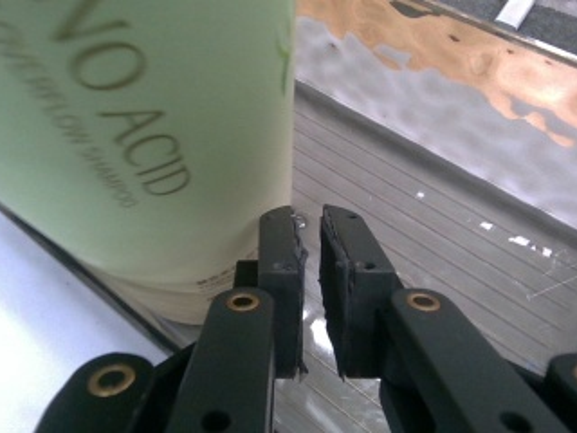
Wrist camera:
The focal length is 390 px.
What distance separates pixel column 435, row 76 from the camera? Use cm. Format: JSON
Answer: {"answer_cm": 17.2}
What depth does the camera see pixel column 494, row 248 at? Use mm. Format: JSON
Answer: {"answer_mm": 185}
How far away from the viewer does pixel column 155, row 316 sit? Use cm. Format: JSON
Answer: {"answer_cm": 16.9}
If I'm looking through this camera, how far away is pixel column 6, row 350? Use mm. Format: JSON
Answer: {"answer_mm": 165}
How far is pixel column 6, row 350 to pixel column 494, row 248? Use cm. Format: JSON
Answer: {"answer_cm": 22.4}
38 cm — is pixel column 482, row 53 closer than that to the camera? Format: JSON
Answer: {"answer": true}
